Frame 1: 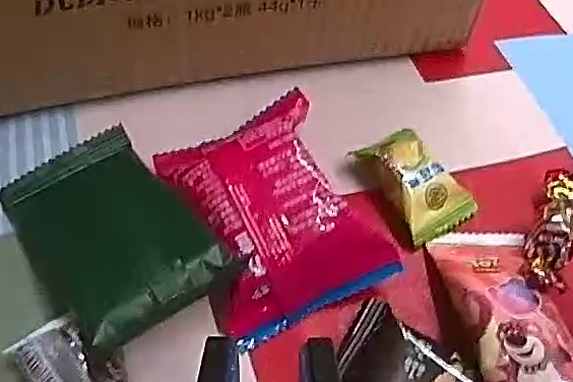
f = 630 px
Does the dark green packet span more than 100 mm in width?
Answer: no
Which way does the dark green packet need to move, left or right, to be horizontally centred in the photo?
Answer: right
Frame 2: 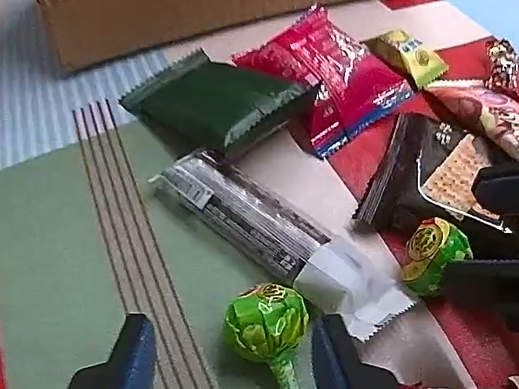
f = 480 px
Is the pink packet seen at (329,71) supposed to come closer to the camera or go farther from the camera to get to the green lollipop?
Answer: closer
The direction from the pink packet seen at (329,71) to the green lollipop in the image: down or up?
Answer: down
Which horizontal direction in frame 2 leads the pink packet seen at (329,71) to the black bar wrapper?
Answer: left
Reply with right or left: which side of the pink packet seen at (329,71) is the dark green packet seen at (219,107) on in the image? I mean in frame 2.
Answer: left
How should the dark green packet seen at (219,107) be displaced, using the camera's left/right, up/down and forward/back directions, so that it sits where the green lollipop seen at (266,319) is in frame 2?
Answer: 15 mm to the right, 74 mm down and 61 mm back
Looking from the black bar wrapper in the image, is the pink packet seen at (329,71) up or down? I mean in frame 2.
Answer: up
